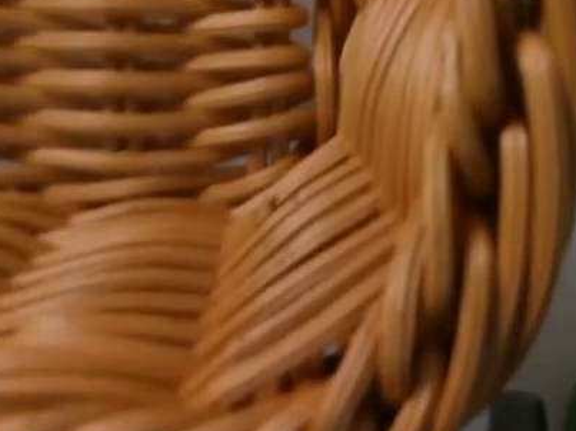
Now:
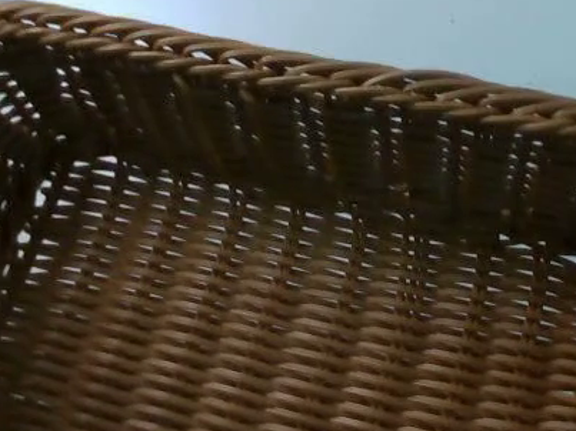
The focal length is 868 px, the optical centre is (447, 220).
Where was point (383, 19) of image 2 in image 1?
out of view
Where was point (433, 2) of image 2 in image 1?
out of view
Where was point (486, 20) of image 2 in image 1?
out of view
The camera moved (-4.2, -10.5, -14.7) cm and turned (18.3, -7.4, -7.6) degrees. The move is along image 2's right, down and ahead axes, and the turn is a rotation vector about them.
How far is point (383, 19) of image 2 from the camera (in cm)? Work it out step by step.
Same point in image 1: out of view, so can't triangulate
Depth ≈ 47.4 cm
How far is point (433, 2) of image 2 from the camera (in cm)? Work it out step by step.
Same point in image 1: out of view, so can't triangulate
Depth ≈ 47.7 cm
